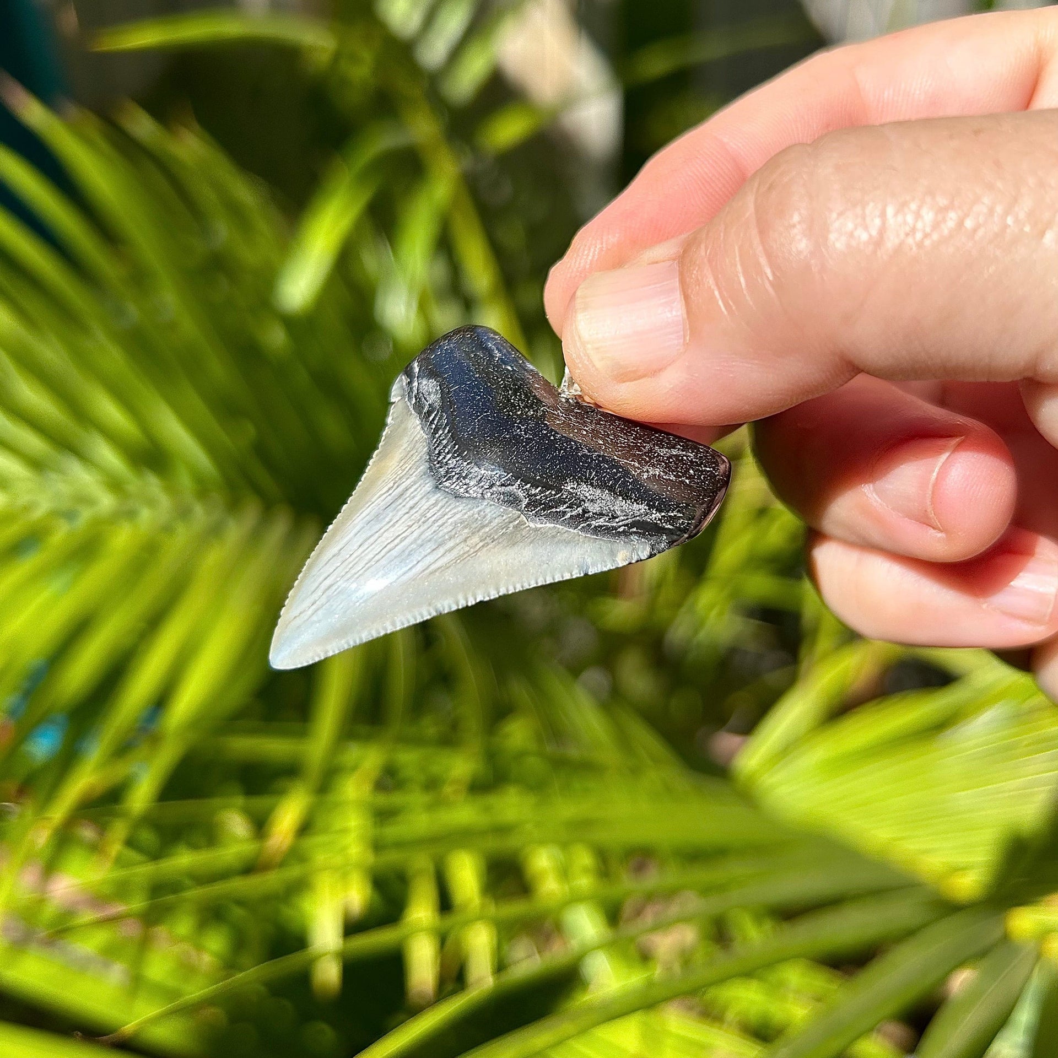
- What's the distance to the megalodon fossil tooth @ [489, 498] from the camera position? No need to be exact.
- Approximately 133 mm.
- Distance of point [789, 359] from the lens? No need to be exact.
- Approximately 134 mm.
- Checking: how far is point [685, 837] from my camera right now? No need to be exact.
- Approximately 182 mm.
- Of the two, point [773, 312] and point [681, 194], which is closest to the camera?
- Point [773, 312].
